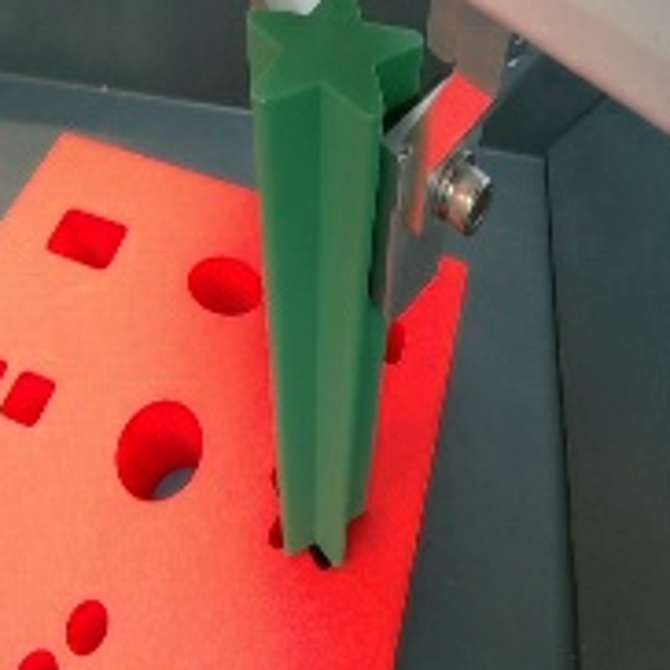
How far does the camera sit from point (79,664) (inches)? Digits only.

7.8

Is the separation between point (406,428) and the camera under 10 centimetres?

no

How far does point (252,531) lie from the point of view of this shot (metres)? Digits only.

0.222

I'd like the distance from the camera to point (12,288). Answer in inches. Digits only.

10.6

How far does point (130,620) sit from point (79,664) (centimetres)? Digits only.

2.0

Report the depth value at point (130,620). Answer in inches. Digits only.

8.1

